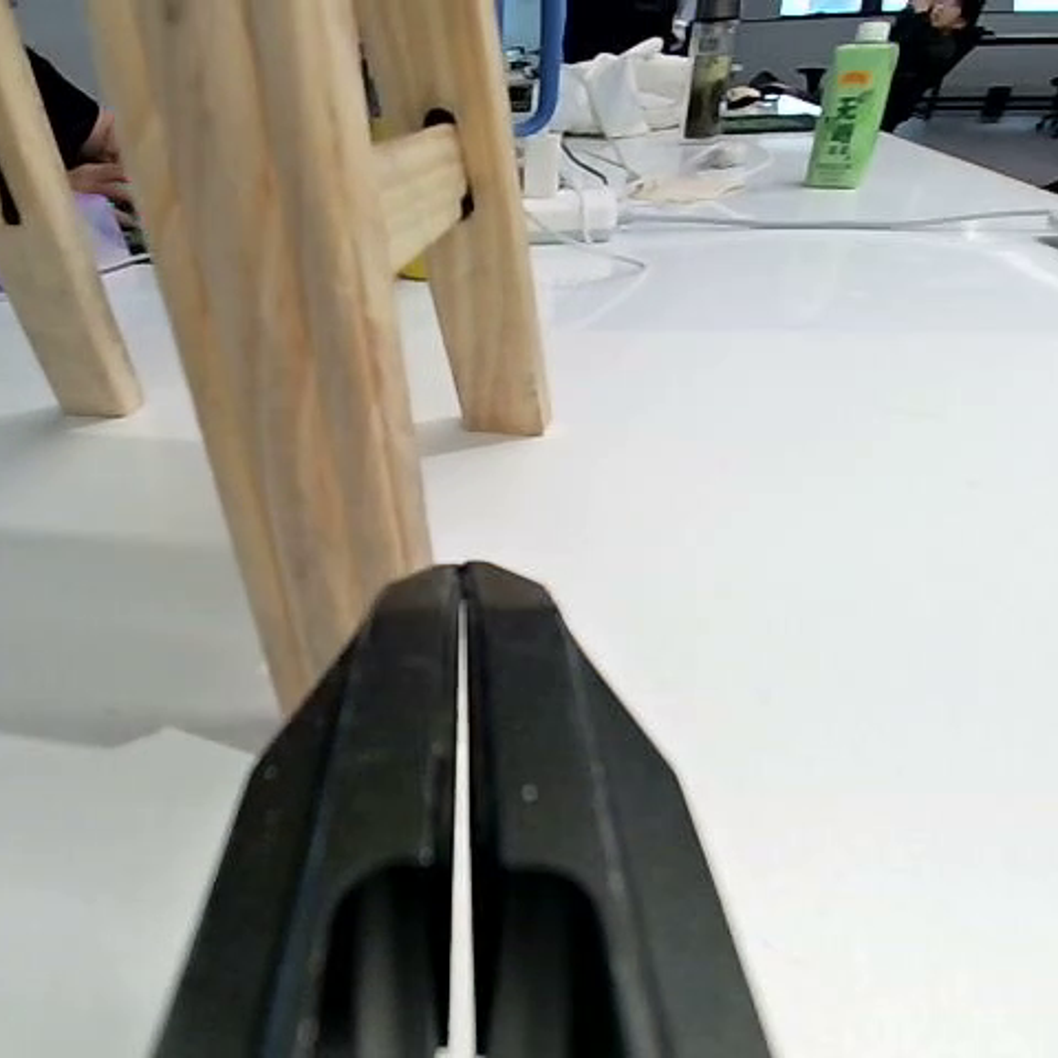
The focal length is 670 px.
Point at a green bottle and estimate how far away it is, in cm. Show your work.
Location: (860, 78)
Opposite edges: (823, 98), (883, 112)
Apparent size = √((883 − 823)² + (112 − 98)²) = 62 px
Actual size ≈ 6.0 cm
Distance from the camera = focal length × actual size ÷ apparent size = 670 × 6.0 ÷ 62 = 64.8 cm
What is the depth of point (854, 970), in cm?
11.2
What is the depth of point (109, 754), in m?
0.161
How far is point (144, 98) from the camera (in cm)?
10.7
